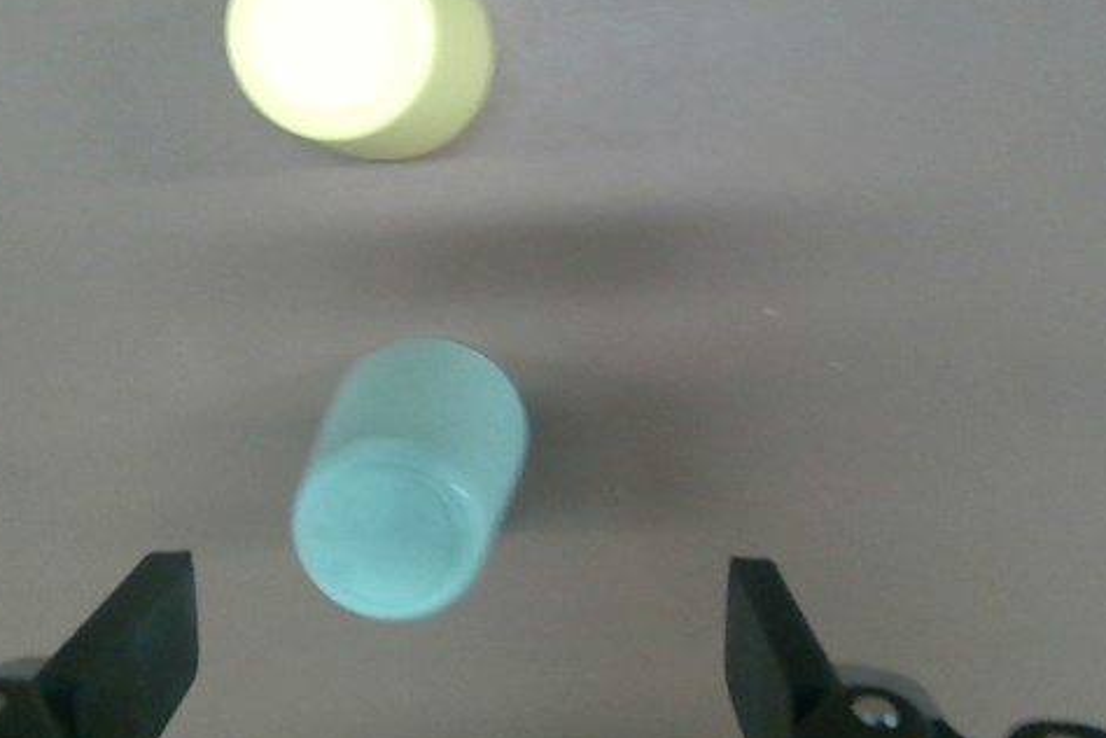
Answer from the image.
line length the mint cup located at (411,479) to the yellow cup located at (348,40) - 122 millimetres
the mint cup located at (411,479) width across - 62 millimetres
